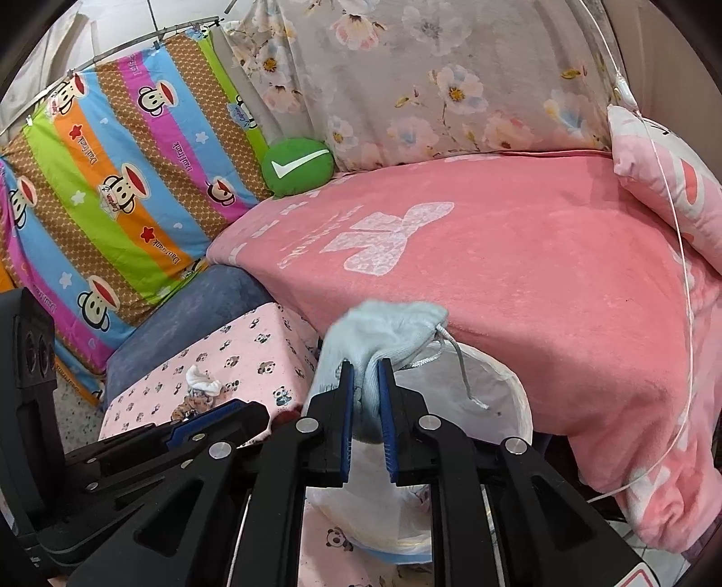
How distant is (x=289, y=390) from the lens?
38.0 centimetres

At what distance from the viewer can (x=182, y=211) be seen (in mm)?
941

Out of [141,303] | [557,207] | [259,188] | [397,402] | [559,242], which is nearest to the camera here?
[397,402]

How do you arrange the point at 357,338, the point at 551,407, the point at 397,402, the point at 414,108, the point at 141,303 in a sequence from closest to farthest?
the point at 397,402 → the point at 357,338 → the point at 551,407 → the point at 414,108 → the point at 141,303

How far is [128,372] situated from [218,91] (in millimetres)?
1217

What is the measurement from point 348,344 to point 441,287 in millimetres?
271

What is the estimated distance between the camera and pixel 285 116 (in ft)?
3.499

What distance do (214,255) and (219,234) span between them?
13.6 centimetres

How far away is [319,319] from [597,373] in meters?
0.540

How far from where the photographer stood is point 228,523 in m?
0.049

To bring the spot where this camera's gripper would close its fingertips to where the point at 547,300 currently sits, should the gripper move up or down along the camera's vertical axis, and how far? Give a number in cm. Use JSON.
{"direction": "up", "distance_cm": 4.1}

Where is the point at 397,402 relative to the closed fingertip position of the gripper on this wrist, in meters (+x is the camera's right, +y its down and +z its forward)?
(0.011, -0.002, -0.036)

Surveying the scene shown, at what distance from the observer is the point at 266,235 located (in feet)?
2.780

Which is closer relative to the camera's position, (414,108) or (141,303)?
(414,108)

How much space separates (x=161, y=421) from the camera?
1.351ft

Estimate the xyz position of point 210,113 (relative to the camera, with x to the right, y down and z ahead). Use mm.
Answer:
(-678, -848, 890)

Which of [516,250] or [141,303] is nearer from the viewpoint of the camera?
[516,250]

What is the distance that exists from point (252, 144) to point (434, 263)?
117.5cm

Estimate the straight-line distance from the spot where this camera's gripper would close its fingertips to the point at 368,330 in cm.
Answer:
2.5

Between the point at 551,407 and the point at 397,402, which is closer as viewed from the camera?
the point at 397,402

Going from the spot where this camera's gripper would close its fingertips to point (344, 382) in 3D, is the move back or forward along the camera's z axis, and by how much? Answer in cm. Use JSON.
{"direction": "back", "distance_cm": 2.2}

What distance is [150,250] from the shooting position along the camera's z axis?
873 millimetres

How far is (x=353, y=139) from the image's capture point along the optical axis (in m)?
1.022

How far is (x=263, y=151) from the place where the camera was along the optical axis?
116.9 cm

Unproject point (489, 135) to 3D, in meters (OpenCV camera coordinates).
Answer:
(0.393, -0.523, 0.688)

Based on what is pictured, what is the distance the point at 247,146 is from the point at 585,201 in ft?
4.354

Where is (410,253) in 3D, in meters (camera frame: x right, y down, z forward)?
(0.081, -0.085, 0.463)
